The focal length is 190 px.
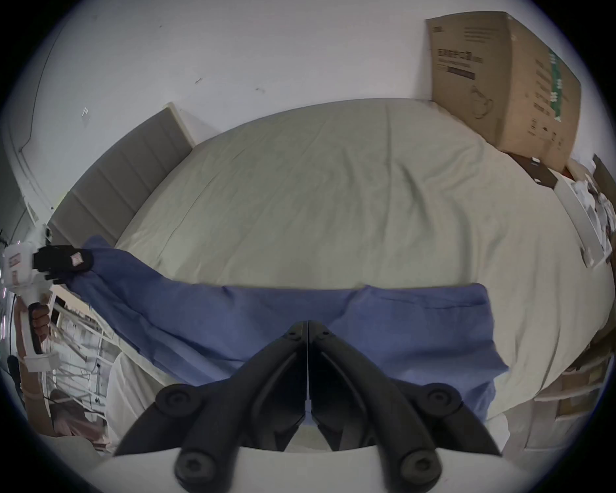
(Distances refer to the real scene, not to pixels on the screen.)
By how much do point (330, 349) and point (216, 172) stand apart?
2.074 feet

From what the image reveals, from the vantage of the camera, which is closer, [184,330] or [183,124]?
[184,330]

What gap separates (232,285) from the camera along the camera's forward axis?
0.264 metres

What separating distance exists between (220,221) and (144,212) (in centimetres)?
55.6

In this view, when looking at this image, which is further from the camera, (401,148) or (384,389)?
(401,148)

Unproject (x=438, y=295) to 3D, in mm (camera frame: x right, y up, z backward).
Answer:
(156, -58, -183)

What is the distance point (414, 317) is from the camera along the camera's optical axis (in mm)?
177

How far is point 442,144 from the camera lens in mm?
365

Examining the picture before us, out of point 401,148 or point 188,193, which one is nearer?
point 401,148

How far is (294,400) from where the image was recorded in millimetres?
67

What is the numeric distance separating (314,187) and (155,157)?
3.283ft

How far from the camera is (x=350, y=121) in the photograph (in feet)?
1.782

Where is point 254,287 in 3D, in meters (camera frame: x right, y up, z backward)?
(-0.076, -0.058, -0.254)

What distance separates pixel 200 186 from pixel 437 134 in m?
0.745

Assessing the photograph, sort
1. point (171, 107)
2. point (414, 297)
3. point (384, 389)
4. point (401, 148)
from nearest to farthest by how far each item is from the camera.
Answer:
point (384, 389), point (414, 297), point (401, 148), point (171, 107)

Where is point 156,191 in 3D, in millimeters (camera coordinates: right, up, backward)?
(-736, 266, -686)

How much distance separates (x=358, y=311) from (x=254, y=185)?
0.354 m

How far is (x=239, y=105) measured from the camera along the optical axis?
83.1 centimetres

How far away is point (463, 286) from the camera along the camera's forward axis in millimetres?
179

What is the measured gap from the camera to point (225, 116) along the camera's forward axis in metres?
0.884

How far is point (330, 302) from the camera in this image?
21.4 cm

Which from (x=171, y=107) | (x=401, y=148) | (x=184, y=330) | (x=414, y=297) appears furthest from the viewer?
(x=171, y=107)

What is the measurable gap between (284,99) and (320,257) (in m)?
0.993
